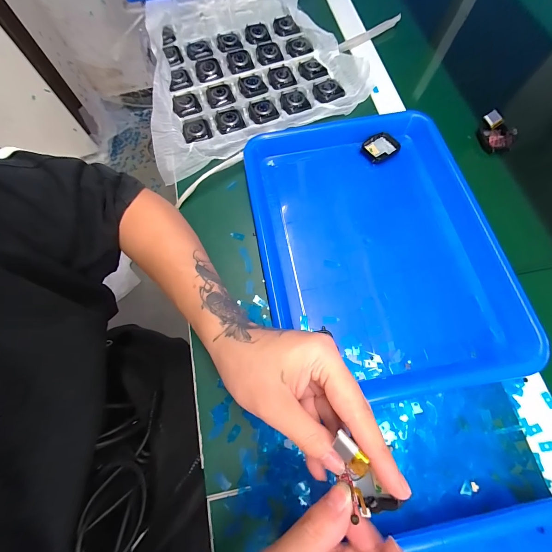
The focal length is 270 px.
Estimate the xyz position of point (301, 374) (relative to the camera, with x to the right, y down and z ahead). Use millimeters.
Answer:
(16, 63, 173)

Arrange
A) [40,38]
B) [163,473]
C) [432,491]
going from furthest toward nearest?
[40,38] → [163,473] → [432,491]

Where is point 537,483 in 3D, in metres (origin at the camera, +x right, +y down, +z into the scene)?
(0.232, 0.184, 0.241)

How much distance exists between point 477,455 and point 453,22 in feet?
3.229

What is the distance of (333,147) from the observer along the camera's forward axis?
1.209 ft

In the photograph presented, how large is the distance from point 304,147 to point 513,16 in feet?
3.109

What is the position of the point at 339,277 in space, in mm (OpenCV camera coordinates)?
(72, 1, 310)

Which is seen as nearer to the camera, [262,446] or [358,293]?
[262,446]

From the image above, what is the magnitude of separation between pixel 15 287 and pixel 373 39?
0.608 metres

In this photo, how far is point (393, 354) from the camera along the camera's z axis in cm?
27.9

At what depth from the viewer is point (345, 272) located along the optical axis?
0.311 m

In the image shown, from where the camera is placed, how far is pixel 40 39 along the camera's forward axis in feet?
3.349

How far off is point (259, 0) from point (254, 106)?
0.261 meters

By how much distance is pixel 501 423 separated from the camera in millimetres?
258

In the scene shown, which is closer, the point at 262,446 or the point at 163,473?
the point at 262,446

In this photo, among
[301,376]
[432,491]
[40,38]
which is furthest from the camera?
[40,38]

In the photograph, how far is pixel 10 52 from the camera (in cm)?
88.2

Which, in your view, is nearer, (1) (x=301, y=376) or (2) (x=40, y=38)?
(1) (x=301, y=376)

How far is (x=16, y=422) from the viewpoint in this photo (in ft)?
0.769

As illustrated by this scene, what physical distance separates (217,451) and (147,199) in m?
0.266

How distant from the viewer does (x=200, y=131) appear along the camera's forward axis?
0.380 meters

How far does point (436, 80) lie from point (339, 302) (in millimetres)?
1143

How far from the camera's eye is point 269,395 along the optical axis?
0.171 m
